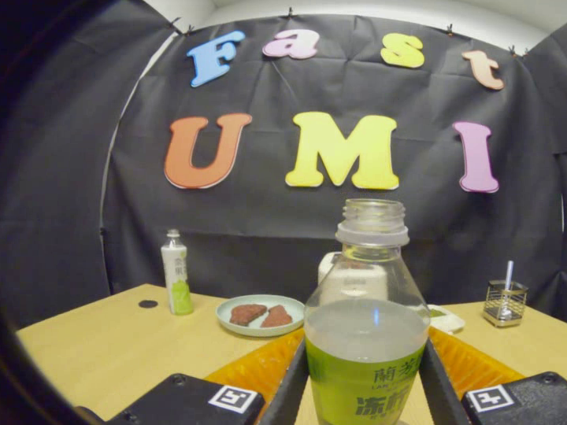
Question: Tell me whether point 200,264 is closer to the camera than the orange ridged mat seen at 487,367. Format: JSON
Answer: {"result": false}

Question: What's the distance between the orange ridged mat seen at 487,367 and the bottle seen at 366,351 (inches)? Format: JSON
Answer: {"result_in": 2.2}

Question: What's the range from the camera to the white cup-like vessel seen at 352,275 (inches)? Format: JSON
Answer: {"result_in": 4.1}

Question: If you measured straight from the plate seen at 260,315 to point 349,381 with a ruler, what would you get (inches)? Format: JSON
Answer: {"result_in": 18.7}

Question: Where along the depth axis is the bottle seen at 366,351, counting from the camera (inches)? Format: JSON
Answer: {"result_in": 3.4}

Question: farther from camera: point 224,230 or the plate seen at 260,315? Format: JSON
Answer: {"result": "point 224,230"}

